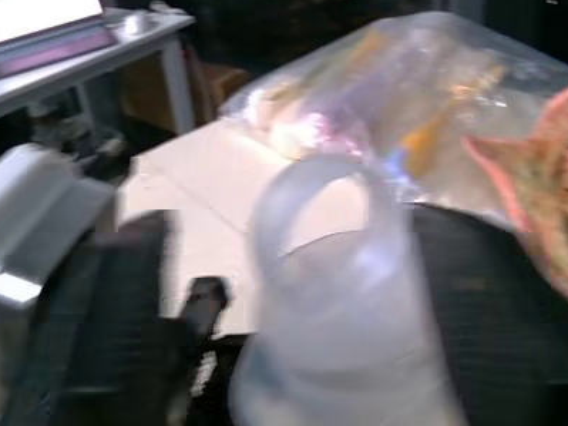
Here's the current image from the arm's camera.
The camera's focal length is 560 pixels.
### What's the z-distance of the spot at <392, 79> from the camera? No need to be exact.
63 cm.

### Tell me the distance from the viewpoint to the spot at <484, 107>. No need to be exact.
58 cm.

### Is the spot at <535, 309> less than 10 cm out from the lens?
Yes.

### Is the spot at <379, 123> in front of the spot at <13, 163>, as seen from the camera?
No.

### Looking at this photo, what's the depth of the spot at <373, 101>? No need to be exact.
59 cm.

